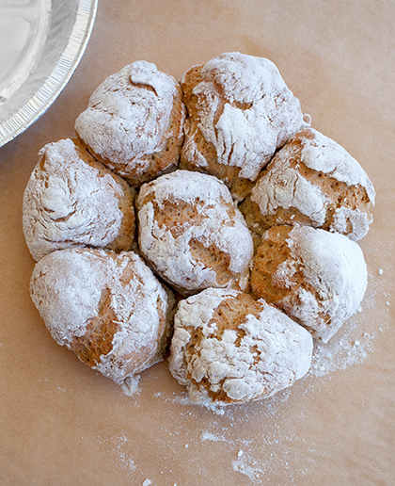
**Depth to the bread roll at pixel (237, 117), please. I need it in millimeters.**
The depth is 410 mm.

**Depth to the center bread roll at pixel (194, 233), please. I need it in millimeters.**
The depth is 403 mm.

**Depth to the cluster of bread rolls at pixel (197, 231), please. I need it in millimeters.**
The depth is 403 mm.

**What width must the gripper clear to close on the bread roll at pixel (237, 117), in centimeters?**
Maybe 8.0 cm.

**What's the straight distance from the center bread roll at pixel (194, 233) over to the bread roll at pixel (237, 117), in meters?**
0.077 m or so.

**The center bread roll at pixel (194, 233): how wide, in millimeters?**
Somewhere near 64 mm.

